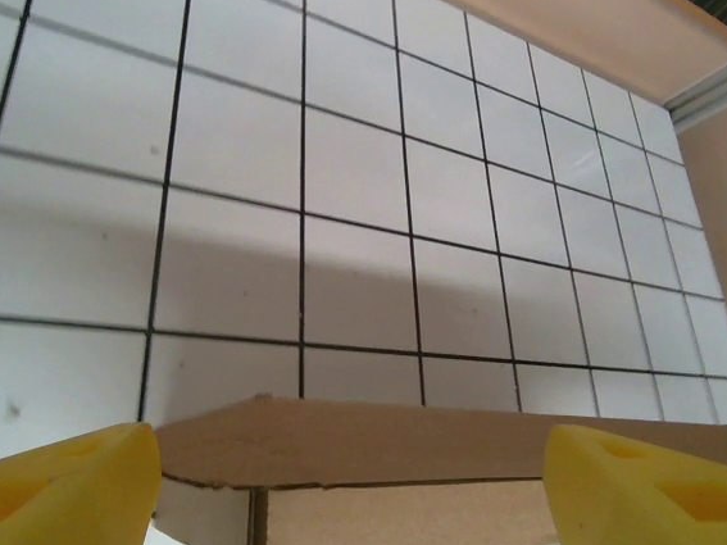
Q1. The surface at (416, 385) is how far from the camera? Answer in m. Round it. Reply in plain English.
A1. From the lens, the surface at (416, 385) is about 0.39 m away.

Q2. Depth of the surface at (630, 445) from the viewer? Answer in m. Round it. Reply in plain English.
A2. The distance between the lens and the surface at (630, 445) is 0.08 m.

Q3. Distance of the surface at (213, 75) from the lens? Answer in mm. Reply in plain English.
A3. The estimated depth of the surface at (213, 75) from the camera is 379 mm.

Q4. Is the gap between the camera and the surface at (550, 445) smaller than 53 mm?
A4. Nope.

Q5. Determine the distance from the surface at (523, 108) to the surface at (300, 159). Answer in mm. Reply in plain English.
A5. A string stretched from the surface at (523, 108) to the surface at (300, 159) would measure 307 mm.

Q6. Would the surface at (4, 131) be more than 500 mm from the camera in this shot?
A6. Nope.

